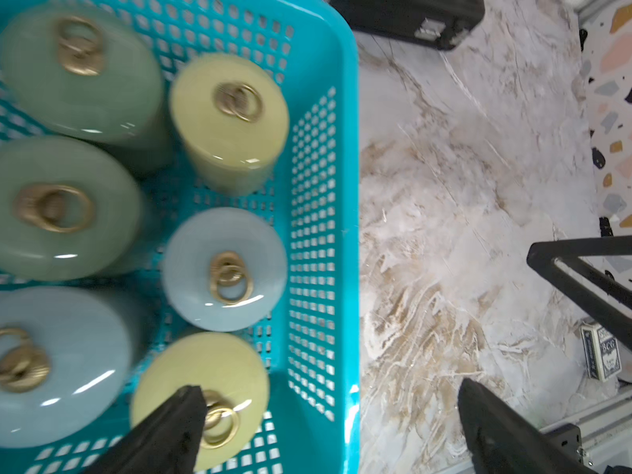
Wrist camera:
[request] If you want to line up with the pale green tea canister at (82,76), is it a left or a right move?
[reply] Left!
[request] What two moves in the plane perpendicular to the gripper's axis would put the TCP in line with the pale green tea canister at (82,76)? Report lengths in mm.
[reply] It's 146 millimeters left and 101 millimeters up in the gripper's frame.
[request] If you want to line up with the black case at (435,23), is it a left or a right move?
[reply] Right!
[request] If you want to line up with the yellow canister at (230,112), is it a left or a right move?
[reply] Left!
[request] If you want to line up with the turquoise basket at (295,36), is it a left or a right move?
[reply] Left!
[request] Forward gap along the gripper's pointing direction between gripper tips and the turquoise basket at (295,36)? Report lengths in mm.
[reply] About 193 millimeters, forward only.
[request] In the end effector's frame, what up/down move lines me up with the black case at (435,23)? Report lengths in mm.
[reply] In the gripper's own frame, the vertical correction needed to align with the black case at (435,23) is 170 millimeters up.
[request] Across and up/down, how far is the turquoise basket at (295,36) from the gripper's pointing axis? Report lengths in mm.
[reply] The sideways and vertical offset from the gripper's axis to the turquoise basket at (295,36) is 29 millimeters left and 131 millimeters up.
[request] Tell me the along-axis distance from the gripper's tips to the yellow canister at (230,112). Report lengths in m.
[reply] 0.132 meters more.
